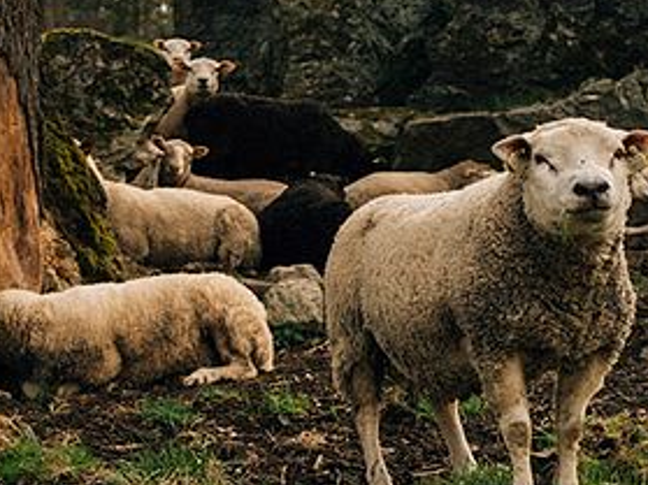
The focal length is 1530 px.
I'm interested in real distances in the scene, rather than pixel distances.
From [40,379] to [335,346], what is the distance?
283 centimetres

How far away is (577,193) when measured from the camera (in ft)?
19.8

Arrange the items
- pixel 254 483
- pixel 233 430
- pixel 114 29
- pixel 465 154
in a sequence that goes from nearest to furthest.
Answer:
pixel 254 483 → pixel 233 430 → pixel 465 154 → pixel 114 29

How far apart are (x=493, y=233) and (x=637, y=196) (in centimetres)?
953

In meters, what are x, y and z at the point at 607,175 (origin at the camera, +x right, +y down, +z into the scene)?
(1.11, -0.27, 6.09)

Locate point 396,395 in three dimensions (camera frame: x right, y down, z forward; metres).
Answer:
(0.42, 0.90, 9.05)

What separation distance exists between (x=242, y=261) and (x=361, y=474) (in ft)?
21.9

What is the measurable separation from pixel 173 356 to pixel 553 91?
8.83 m

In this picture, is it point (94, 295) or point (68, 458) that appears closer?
point (68, 458)

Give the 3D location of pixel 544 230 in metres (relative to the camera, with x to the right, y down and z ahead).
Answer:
(0.90, -0.05, 6.34)

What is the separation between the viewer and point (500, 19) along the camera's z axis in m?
18.2

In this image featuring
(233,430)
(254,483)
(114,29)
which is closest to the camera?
(254,483)

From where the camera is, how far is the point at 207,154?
663 inches

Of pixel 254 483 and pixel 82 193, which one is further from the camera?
pixel 82 193

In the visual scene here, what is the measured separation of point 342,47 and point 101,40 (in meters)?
4.45

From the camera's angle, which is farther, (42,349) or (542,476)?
(42,349)

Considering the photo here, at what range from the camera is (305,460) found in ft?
25.7

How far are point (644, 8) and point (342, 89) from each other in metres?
3.68

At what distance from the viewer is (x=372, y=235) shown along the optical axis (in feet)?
24.9

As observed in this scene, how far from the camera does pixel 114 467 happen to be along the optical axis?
25.1 ft

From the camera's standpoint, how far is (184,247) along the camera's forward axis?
45.6 feet

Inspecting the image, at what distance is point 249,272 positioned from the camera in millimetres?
14078

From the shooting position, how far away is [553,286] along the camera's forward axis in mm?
6455
